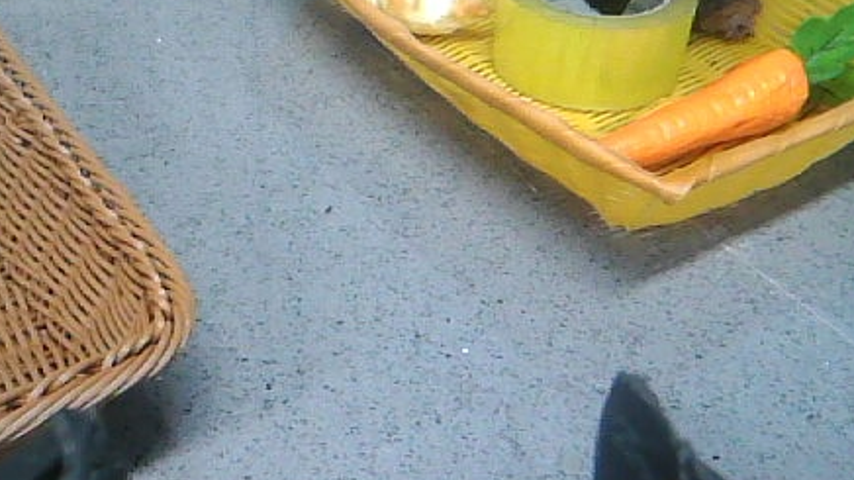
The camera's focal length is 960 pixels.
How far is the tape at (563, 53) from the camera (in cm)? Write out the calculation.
Physical span ≈ 10.5 cm
Opposite edges: (497, 10), (684, 52)
Apparent span = √((684 − 497)² + (52 − 10)²) = 192 px
Distance = focal length × physical span / apparent span = 960 × 10.5 / 192 = 52.5 cm
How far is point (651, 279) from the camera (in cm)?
44.6
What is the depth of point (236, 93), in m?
0.546
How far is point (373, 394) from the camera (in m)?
0.385
